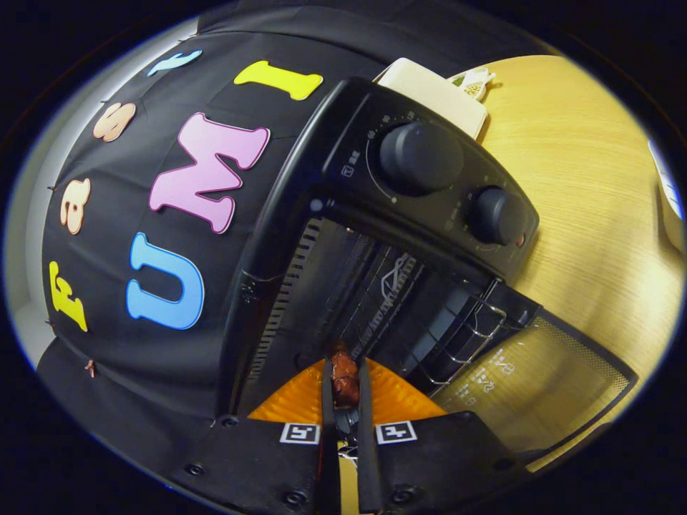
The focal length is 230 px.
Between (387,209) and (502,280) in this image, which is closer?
(387,209)

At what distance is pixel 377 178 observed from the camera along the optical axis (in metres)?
0.090

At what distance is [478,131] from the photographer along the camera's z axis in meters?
0.225

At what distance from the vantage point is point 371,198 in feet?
0.303

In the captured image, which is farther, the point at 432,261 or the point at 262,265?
the point at 432,261

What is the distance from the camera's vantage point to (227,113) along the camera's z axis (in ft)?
1.674

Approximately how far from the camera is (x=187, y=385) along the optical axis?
1.977 feet

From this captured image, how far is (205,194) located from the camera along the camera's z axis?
0.568 meters

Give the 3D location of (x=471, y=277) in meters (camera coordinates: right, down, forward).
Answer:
(0.081, 0.013, 0.131)

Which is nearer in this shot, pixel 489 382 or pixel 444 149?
pixel 444 149

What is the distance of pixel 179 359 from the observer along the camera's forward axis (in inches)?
23.77

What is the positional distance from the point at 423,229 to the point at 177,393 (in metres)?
1.039

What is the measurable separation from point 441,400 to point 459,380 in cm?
3.1

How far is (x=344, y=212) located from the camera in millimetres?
95

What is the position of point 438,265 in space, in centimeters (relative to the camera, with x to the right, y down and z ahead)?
(5.1, 0.5, 12.0)

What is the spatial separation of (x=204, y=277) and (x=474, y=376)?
71.3 centimetres

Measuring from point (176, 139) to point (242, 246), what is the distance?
0.468 m
